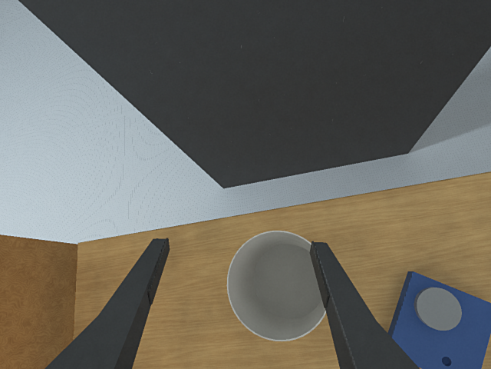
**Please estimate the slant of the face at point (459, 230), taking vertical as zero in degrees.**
90

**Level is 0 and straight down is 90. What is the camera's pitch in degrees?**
69

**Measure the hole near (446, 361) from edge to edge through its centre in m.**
0.009

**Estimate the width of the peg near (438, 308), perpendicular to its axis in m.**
0.041

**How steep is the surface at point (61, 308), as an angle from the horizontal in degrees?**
90

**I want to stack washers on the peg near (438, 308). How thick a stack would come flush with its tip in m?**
0.010

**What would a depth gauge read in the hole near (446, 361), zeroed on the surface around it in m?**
0.006

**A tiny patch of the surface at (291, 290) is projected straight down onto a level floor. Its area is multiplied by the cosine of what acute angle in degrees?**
0

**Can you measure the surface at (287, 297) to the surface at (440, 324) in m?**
0.160

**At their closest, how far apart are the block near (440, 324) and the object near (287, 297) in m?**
0.077

